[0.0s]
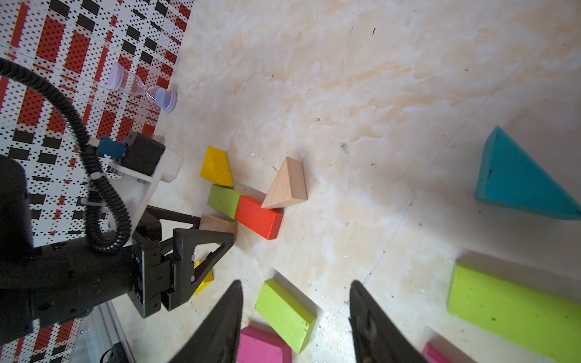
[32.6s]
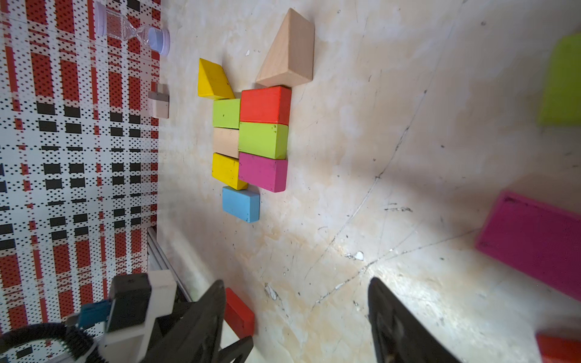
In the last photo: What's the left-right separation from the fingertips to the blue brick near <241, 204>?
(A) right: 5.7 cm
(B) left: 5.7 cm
B
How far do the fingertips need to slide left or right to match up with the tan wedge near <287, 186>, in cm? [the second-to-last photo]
Left: 0.5 cm.
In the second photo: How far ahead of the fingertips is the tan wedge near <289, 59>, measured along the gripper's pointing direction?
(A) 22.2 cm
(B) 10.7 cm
B
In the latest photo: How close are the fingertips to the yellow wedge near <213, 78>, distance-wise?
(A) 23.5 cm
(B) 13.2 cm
A
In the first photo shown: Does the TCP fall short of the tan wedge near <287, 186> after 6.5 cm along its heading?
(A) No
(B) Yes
B
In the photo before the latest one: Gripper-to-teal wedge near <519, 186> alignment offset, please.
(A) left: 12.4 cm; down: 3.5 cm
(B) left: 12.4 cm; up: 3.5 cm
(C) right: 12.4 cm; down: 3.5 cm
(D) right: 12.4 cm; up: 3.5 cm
D
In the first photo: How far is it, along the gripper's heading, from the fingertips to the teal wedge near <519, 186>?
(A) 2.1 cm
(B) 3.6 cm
B
